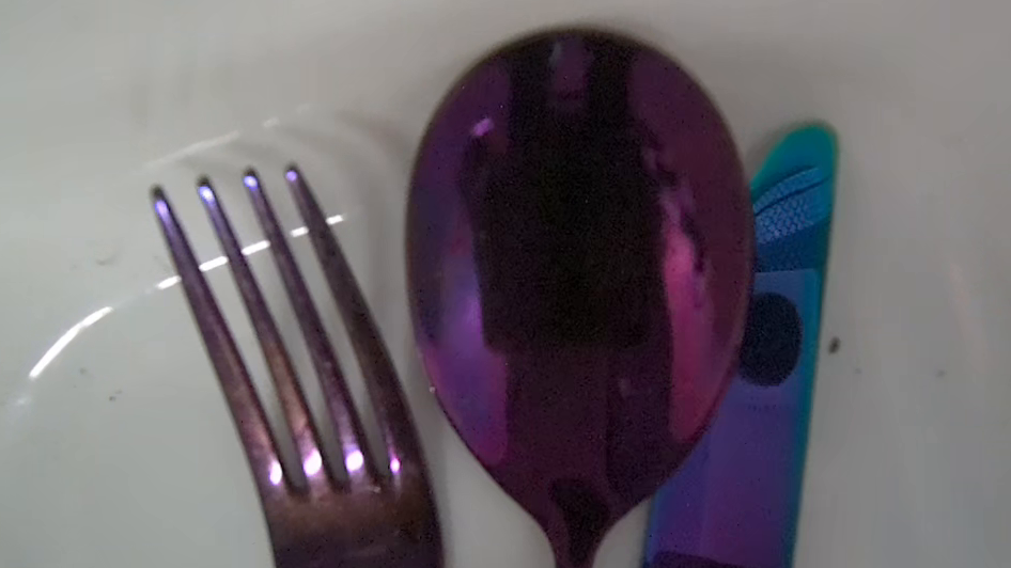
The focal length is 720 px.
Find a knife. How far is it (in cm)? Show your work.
Location: (719, 536)
Endpoints: (650, 523), (794, 544)
Span in the image = sqrt((794 - 650)^2 + (544 - 523)^2) = 146 px
True span ≈ 1.9 cm
Depth = focal length * true span / span in the image = 720 * 1.9 / 146 = 9.4 cm
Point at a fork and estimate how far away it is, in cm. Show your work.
Location: (350, 509)
Endpoints: (274, 561), (435, 508)
Span in the image = sqrt((435 - 274)^2 + (561 - 508)^2) = 169 px
True span ≈ 2.3 cm
Depth = focal length * true span / span in the image = 720 * 2.3 / 169 = 9.8 cm
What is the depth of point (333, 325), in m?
0.098
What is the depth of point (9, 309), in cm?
10.1
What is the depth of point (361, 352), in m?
0.096
